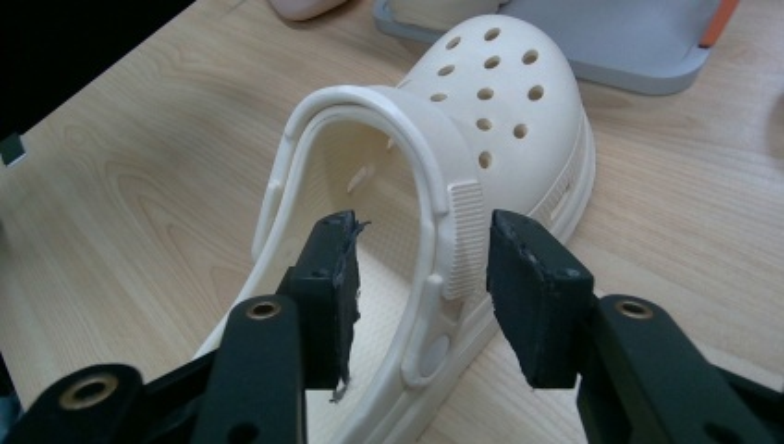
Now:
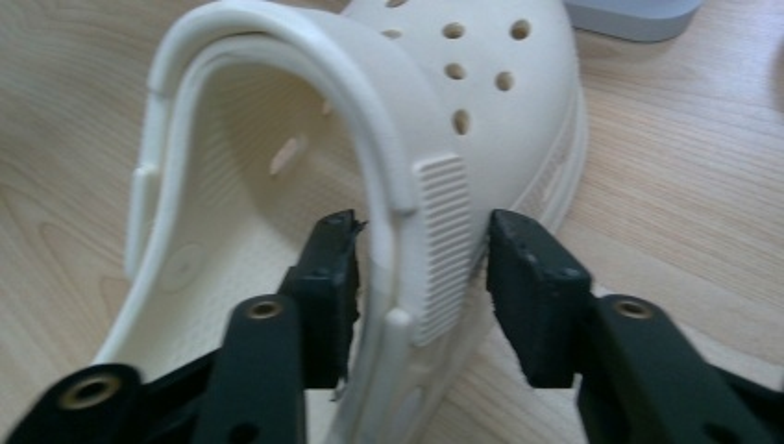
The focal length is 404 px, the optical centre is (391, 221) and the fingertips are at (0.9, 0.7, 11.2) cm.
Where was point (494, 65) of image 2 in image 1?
[513, 119]
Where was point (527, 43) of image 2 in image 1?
[540, 103]
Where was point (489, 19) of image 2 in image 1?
[512, 85]
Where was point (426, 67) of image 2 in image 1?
[463, 121]
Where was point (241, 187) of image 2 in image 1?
[328, 200]
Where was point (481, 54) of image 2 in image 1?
[504, 111]
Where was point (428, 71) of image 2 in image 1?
[464, 124]
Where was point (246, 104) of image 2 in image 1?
[337, 142]
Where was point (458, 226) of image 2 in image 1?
[476, 231]
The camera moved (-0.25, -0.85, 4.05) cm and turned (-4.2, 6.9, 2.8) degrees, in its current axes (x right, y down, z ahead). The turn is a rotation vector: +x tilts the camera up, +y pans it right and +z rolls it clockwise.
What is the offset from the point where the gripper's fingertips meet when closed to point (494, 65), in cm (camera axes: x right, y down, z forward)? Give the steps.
Match in image 1: (513, 119)
Lens distortion: small
Corrected for the turn = (513, 119) rotated by (4.2, -6.9, -2.8) degrees = (458, 85)
Shift in x = 458 - 494 = -36 px
Pixels from centre = 458 - 391 = 67 px
Depth = (focal length * move right - pixels from centre * move ahead) / shift = (404 * (-0.25) - 67 * 4.05) / (-36) = (-101 - 271.35) / (-36) = -372.35 / (-36) = 10.3 cm
Right of the camera = (x - centre x) * depth / focal length = (494 - 391) * 10.3 / 404 = 2.6 cm
Down from the camera = (y - centre y) * depth / focal length = (65 - 221) * 10.3 / 404 = -4.0 cm
From the fingertips = (right, down, depth) - fingertips = (2.6, -4.0, 10.3) - (0.9, 0.7, 11.2) = (1.7, -4.7, -0.9) cm
Between the fingers? no
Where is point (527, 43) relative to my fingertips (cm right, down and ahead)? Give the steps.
Match in image 1: (540, 103)
Lens distortion: small
Corrected for the turn = (540, 103) rotated by (4.2, -6.9, -2.8) degrees = (483, 69)
Shift in x = 483 - 527 = -44 px
Pixels from centre = 483 - 391 = 92 px
Depth = (focal length * move right - pixels from centre * move ahead) / shift = (404 * (-0.25) - 92 * 4.05) / (-44) = (-101 - 372.6) / (-44) = -473.6 / (-44) = 10.8 cm
Right of the camera = (x - centre x) * depth / focal length = (527 - 391) * 10.8 / 404 = 3.6 cm
Down from the camera = (y - centre y) * depth / focal length = (43 - 221) * 10.8 / 404 = -4.8 cm
From the fingertips = (right, down, depth) - fingertips = (3.6, -4.8, 10.8) - (0.9, 0.7, 11.2) = (2.7, -5.5, -0.4) cm
Between the fingers? no
